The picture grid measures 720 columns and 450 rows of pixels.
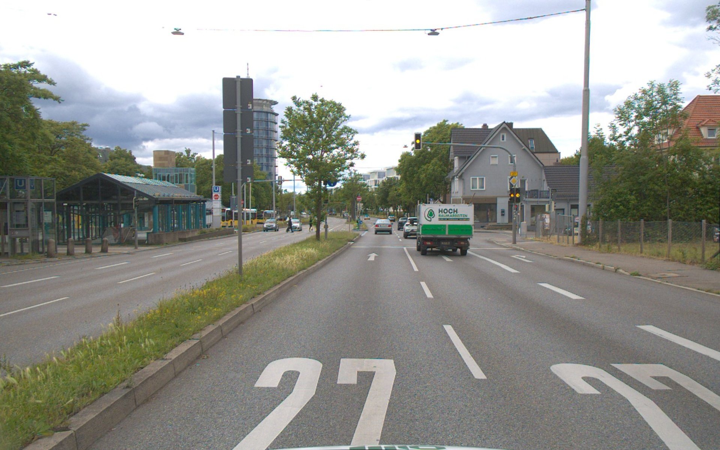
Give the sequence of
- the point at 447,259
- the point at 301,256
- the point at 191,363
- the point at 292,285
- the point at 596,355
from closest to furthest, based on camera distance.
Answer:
the point at 191,363 → the point at 596,355 → the point at 292,285 → the point at 301,256 → the point at 447,259

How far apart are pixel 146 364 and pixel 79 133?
50.2 metres

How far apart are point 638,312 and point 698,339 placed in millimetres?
2230

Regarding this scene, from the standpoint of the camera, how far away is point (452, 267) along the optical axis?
19.5 m

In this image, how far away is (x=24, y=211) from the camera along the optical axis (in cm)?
2710

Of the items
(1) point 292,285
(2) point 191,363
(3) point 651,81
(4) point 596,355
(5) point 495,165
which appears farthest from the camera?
(5) point 495,165

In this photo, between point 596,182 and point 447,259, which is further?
point 596,182

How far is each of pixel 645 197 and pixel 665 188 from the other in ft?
4.45

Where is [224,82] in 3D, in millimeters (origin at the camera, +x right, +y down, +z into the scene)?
(-2829, -2643, 12076)

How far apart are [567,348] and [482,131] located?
71.2 m

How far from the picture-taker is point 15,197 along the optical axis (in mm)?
29182

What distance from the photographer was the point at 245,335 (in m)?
7.94

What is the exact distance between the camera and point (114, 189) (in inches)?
1844

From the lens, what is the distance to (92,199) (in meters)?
46.9

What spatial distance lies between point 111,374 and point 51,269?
63.7 feet

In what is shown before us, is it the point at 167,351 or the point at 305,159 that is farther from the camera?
the point at 305,159

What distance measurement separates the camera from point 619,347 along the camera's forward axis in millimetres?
7498

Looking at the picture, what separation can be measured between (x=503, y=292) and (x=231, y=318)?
22.3 ft

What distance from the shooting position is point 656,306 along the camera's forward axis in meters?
10.9

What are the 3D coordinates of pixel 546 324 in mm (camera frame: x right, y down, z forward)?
(2746, 1491, 9187)

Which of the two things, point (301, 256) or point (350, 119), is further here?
point (350, 119)

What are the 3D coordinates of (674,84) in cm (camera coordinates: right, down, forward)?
(1436, -607, 2815)

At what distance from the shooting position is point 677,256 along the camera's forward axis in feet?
65.0
